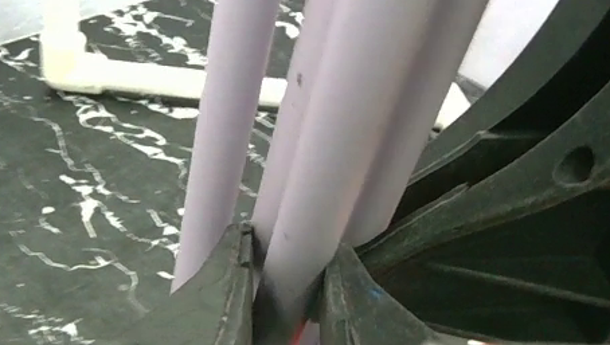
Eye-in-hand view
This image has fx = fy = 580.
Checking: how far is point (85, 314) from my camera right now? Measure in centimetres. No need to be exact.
Approx. 34 centimeters.

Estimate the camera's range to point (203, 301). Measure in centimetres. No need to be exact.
Approx. 9 centimeters.

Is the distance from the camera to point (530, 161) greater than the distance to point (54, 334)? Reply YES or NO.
NO.

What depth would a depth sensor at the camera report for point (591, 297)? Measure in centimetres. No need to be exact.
Approx. 14 centimeters.

